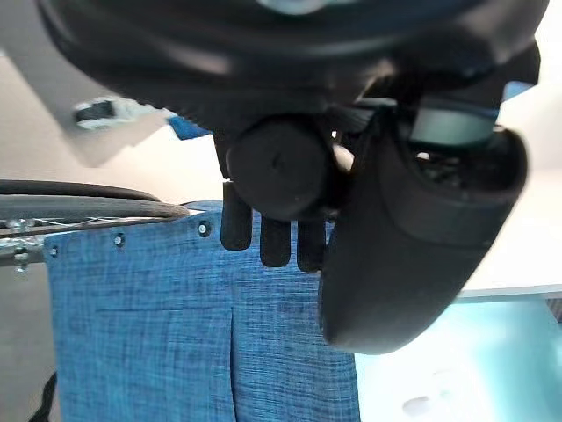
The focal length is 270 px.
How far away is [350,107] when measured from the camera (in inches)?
2.56

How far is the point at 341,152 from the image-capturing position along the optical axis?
74 millimetres

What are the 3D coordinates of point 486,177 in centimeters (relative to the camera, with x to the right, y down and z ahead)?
(3.8, -0.9, 5.4)

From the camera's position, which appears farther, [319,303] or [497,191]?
[319,303]

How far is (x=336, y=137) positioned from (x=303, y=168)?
1.5 centimetres

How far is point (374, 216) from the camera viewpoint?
0.200 ft

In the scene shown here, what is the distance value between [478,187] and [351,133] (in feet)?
0.128

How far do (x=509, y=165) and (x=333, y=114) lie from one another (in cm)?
4.1

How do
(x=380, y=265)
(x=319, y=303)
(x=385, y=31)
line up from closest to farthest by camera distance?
(x=385, y=31) < (x=380, y=265) < (x=319, y=303)

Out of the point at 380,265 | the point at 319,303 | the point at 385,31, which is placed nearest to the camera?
the point at 385,31

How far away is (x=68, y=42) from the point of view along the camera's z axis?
0.147 feet

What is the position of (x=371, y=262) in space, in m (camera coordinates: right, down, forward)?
(0.019, 0.010, 0.066)

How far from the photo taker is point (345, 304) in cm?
7.8

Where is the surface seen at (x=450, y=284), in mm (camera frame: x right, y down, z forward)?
(38, 15, 65)

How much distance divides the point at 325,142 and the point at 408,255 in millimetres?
34

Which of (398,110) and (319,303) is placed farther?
(319,303)

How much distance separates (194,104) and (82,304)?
330 millimetres

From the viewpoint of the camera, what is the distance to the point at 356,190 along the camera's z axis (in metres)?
0.065

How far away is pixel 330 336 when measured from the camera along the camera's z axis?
8.7 cm

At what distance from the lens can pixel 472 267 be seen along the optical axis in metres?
0.061

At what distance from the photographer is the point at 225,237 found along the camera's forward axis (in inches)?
5.70
